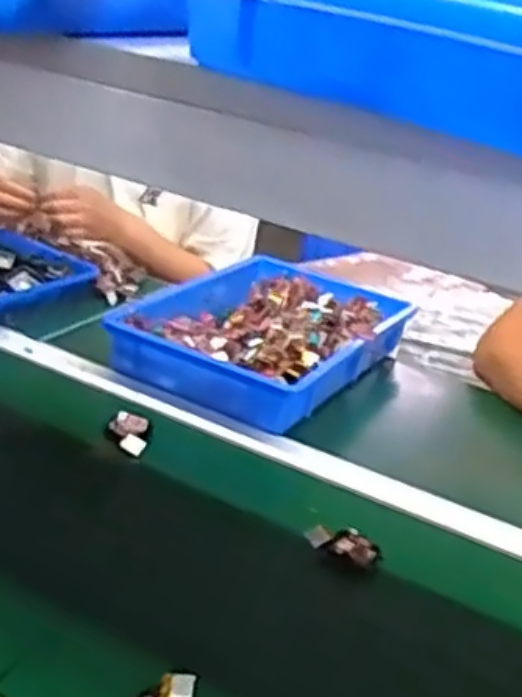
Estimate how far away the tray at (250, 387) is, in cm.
109.6
